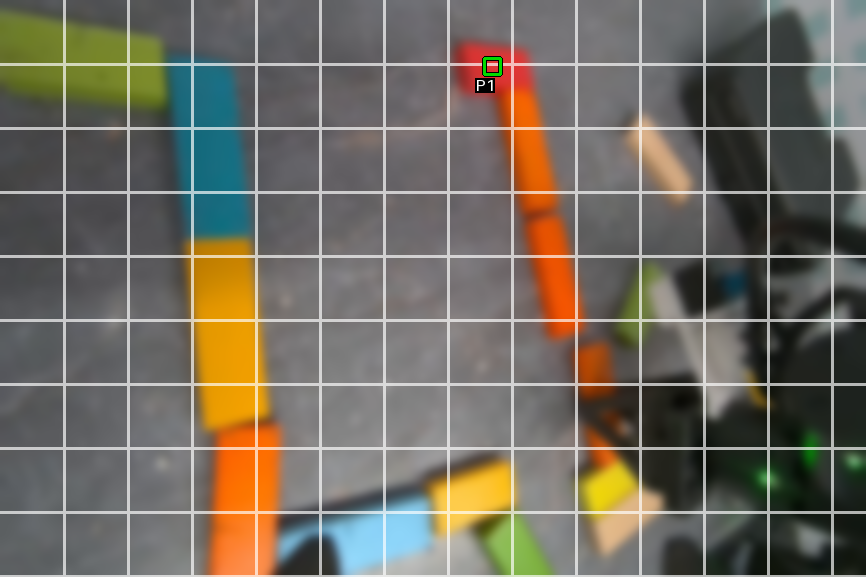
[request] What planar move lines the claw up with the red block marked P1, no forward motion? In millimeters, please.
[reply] left: 2; up: 87
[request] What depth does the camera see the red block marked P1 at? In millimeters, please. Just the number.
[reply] 337
